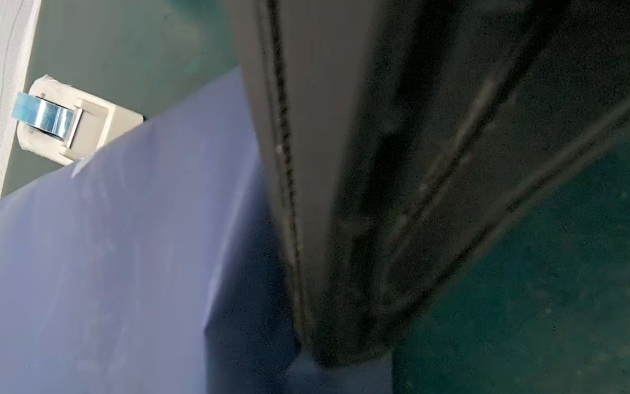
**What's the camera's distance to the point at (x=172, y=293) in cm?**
8.0 cm or so.

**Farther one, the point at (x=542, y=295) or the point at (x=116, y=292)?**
Probably the point at (x=542, y=295).

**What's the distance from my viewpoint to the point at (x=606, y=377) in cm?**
Close to 10.9 cm.

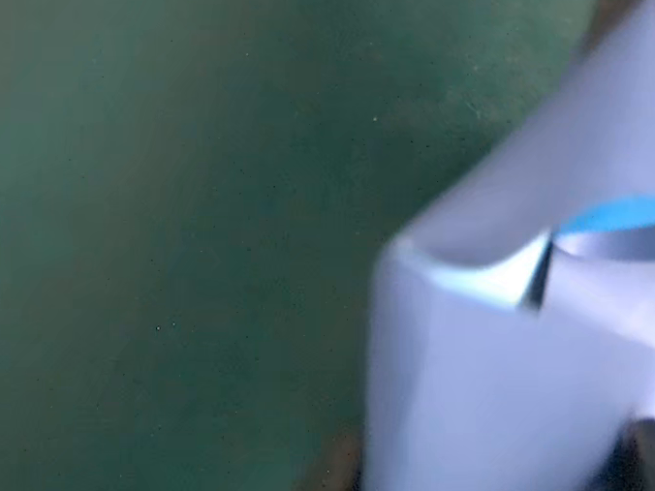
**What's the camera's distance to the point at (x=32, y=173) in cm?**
25.8 cm or so.

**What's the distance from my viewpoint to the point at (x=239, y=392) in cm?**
Close to 24.1 cm.

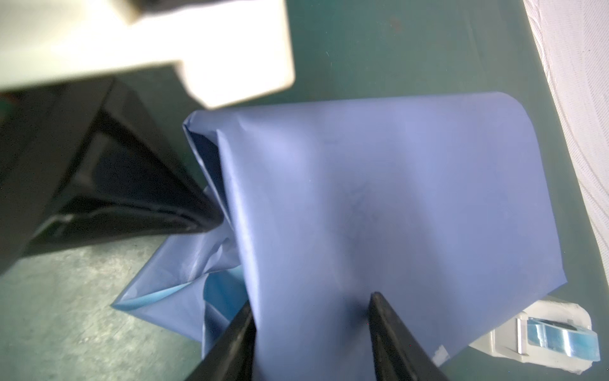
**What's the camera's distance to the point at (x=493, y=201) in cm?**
14.6 cm or so.

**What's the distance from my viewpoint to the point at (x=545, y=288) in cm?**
Close to 15.3 cm.

